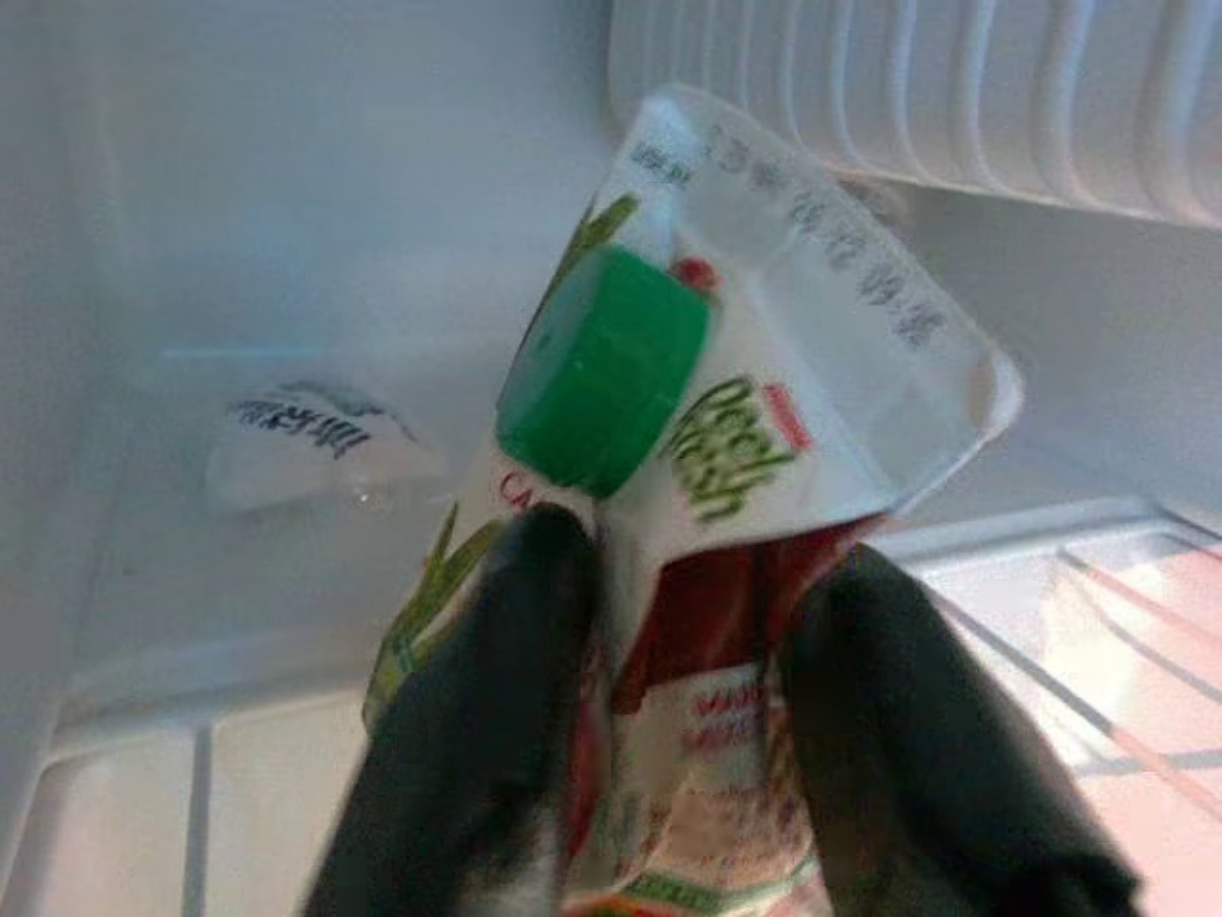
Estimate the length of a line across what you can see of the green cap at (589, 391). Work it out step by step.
Physical size ≈ 2.5 cm
Endpoints: (544, 475), (656, 270)
Size in the image = √((656 − 544)² + (475 − 270)²) = 234 px
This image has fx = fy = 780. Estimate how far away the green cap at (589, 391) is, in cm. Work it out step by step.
Depth = focal length × physical size / size in the image = 780 × 2.5 / 234 = 8.3 cm
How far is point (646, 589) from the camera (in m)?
0.078
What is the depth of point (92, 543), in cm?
17.4
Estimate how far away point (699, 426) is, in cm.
7.7
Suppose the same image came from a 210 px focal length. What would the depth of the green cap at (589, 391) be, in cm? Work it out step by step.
Depth = focal length × physical size / size in the image = 210 × 2.5 / 234 = 2.2 cm
